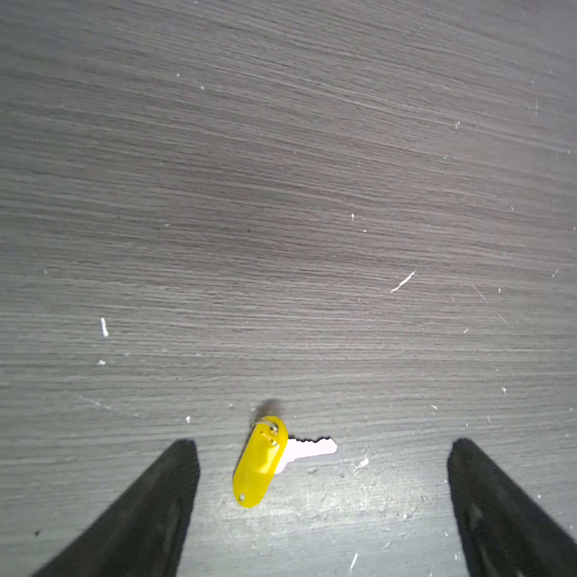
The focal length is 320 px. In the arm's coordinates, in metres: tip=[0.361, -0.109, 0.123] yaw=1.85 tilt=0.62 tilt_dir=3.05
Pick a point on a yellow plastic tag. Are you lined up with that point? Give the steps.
Yellow plastic tag: pixel (255, 471)
Going straight down, the gripper lands at: (270, 382)
Gap right in the picture ~ -0.010 m
Gap up in the picture ~ -0.044 m
Picture right, in the arm's axes = (cos(yaw), sin(yaw)) = (cos(1.85), sin(1.85)) = (-0.276, 0.961)
Picture up, in the arm's axes = (-sin(yaw), cos(yaw)) = (-0.961, -0.276)
Move = gap right * picture right + gap up * picture up = -0.010 * (-0.276, 0.961) + (-0.044) * (-0.961, -0.276) = (0.045, 0.003) m
New position = tip + move = (0.361, -0.109) + (0.045, 0.003) = (0.406, -0.106) m
Length of the move = sqrt(0.045**2 + 0.003**2) = 0.045 m
Lined up (within 0.02 m)? 0.045 >= 0.02, so no
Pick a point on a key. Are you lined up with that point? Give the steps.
Key: pixel (299, 449)
Going straight down, the gripper lands at: (270, 382)
Gap right in the picture ~ 0.019 m
Gap up in the picture ~ -0.040 m
Picture right, in the arm's axes = (cos(yaw), sin(yaw)) = (cos(1.85), sin(1.85)) = (-0.276, 0.961)
Picture up, in the arm's axes = (-sin(yaw), cos(yaw)) = (-0.961, -0.276)
Move = gap right * picture right + gap up * picture up = 0.019 * (-0.276, 0.961) + (-0.040) * (-0.961, -0.276) = (0.033, 0.029) m
New position = tip + move = (0.361, -0.109) + (0.033, 0.029) = (0.394, -0.080) m
Length of the move = sqrt(0.033**2 + 0.029**2) = 0.044 m
Lined up (within 0.02 m)? 0.044 >= 0.02, so no
